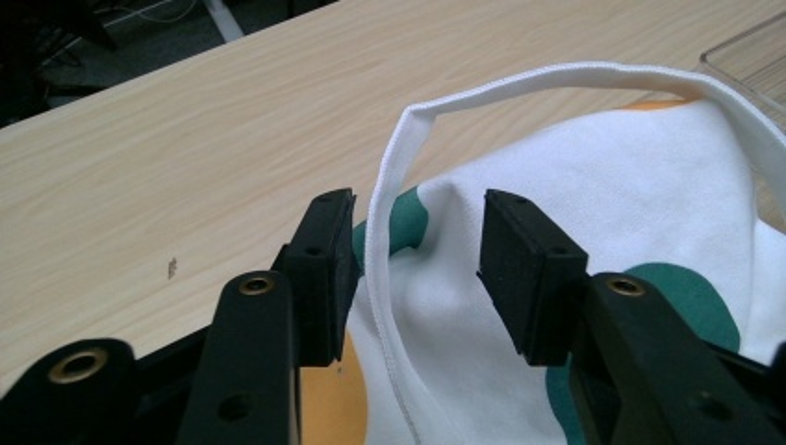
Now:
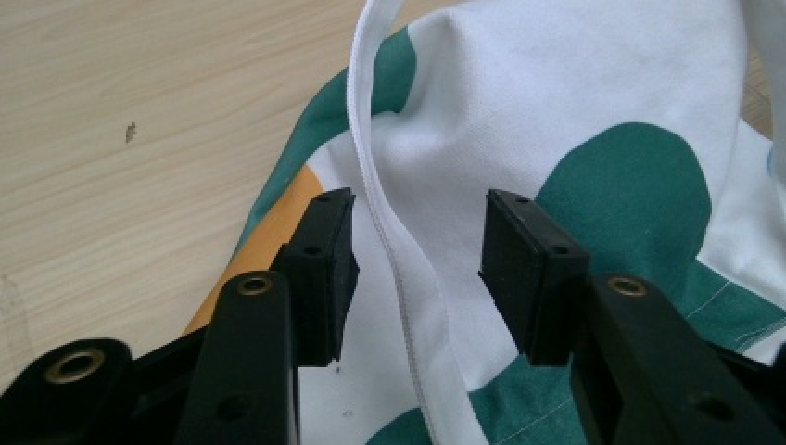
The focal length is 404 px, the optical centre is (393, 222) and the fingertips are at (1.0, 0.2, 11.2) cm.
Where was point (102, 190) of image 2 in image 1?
[149, 328]
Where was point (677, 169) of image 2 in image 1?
[696, 305]
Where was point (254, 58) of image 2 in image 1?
[280, 183]
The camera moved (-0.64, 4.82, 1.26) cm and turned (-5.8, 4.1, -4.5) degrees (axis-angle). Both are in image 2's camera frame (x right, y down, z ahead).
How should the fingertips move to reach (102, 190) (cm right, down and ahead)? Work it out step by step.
In image 1: (149, 328)
Lens distortion: small
Corrected for the turn = (149, 328) rotated by (5.8, -4.1, 4.5) degrees = (107, 268)
Disparity in y = 268 − 190 = 78 px
Pixels from centre = 268 − 222 = 46 px
Depth = (focal length × move down − pixels from centre × move ahead) ÷ disparity = (404 × 4.82 − 46 × 1.26) ÷ 78 = (1947.28 − 57.96) ÷ 78 = 1889.32 ÷ 78 = 24.2 cm
Right of the camera ≈ -17.6 cm
Down from the camera ≈ -2.0 cm
Offset = (right, down, depth) − fingertips = (-17.6, -2.0, 24.2) − (1.0, 0.2, 11.2) = (-18.6, -2.2, 13.0) cm
Between the fingers? no
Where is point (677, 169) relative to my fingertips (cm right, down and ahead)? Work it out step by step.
In image 1: (696, 305)
Lens distortion: small
Corrected for the turn = (696, 305) rotated by (5.8, -4.1, 4.5) degrees = (643, 281)
Disparity in y = 281 − 169 = 112 px
Pixels from centre = 281 − 222 = 59 px
Depth = (focal length × move down − pixels from centre × move ahead) ÷ disparity = (404 × 4.82 − 59 × 1.26) ÷ 112 = (1947.28 − 74.34) ÷ 112 = 1872.94 ÷ 112 = 16.7 cm
Right of the camera ≈ 11.9 cm
Down from the camera ≈ -2.2 cm
Offset = (right, down, depth) − fingertips = (11.9, -2.2, 16.7) − (1.0, 0.2, 11.2) = (10.9, -2.4, 5.5) cm
Between the fingers? no
